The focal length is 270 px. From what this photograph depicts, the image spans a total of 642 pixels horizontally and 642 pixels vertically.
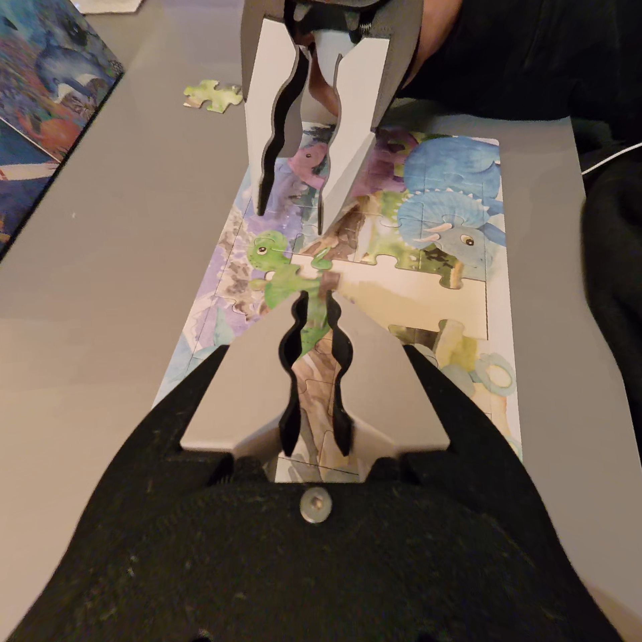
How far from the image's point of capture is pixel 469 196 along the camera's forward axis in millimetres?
220

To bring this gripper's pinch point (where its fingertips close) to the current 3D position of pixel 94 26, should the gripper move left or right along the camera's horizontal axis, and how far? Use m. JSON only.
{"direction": "left", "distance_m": 0.288}

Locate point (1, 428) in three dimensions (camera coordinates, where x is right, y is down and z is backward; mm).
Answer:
(-195, 66, -164)

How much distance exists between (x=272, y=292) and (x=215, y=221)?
0.273 feet

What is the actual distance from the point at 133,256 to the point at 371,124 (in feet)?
0.633

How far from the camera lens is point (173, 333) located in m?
0.184

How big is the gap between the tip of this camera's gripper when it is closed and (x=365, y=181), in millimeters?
135

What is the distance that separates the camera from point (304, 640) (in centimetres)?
3.7

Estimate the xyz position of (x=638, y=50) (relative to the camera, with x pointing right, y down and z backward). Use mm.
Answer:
(232, -198, -197)

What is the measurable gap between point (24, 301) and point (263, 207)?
189 mm

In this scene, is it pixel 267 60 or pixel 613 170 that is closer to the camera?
pixel 267 60

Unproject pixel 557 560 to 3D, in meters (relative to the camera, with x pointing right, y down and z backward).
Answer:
(0.041, 0.042, -0.047)

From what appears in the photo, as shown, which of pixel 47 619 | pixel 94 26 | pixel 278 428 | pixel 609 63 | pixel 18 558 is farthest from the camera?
pixel 94 26

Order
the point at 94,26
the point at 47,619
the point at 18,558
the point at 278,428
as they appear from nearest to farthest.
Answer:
the point at 47,619 < the point at 278,428 < the point at 18,558 < the point at 94,26

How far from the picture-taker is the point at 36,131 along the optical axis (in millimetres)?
231

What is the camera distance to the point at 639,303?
158 millimetres

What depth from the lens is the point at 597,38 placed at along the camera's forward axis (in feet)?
0.645

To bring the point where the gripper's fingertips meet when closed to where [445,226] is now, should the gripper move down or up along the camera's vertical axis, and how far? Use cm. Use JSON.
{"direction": "up", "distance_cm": 5.9}

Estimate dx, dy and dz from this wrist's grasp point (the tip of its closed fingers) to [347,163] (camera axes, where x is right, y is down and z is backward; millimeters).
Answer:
(16, -79, -7)

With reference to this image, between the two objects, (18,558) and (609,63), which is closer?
(18,558)

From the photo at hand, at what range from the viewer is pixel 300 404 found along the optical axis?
16.4 cm

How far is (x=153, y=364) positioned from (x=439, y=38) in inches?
12.15

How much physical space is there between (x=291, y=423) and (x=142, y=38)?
49.7 cm

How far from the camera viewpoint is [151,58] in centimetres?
31.2

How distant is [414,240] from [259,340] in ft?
0.520

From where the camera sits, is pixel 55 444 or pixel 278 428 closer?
pixel 278 428

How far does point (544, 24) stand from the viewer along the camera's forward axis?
7.72 inches
